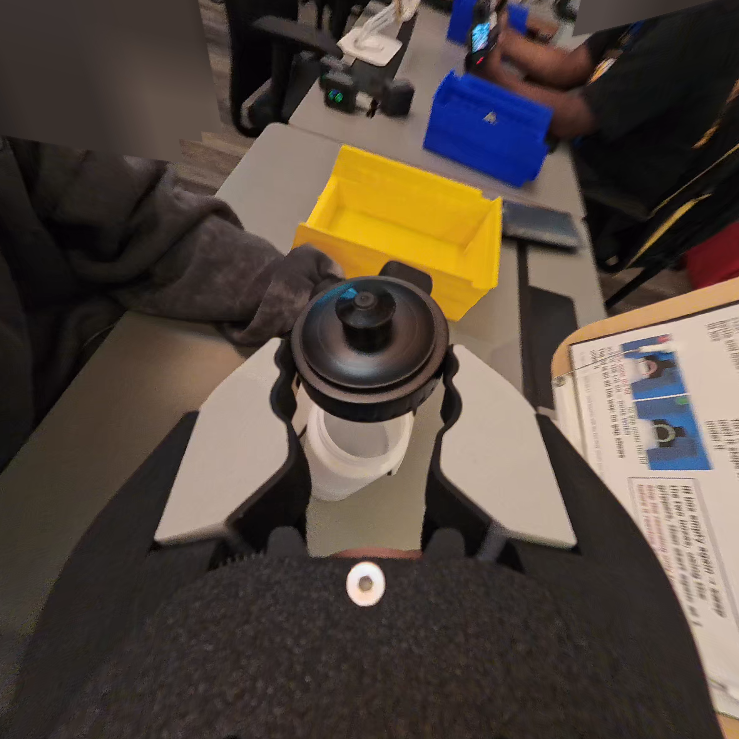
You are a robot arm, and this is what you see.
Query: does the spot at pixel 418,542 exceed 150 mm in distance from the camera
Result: Yes
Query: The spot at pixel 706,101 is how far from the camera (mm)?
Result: About 788 mm.
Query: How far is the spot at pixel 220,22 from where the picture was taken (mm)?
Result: Maybe 2291 mm.
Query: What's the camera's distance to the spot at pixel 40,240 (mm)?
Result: Approximately 322 mm.
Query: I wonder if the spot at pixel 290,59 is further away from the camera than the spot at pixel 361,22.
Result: No
